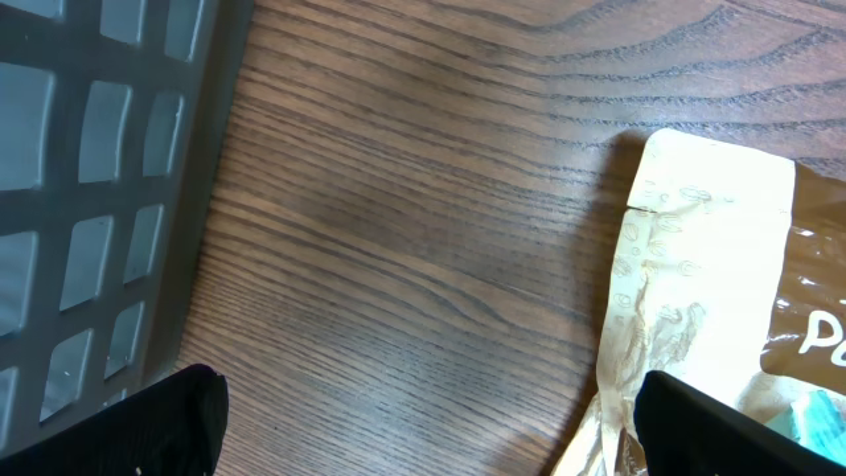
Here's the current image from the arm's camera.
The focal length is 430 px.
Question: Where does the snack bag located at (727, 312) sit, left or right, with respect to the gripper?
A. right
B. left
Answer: A

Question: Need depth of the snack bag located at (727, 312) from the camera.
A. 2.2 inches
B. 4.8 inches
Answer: B

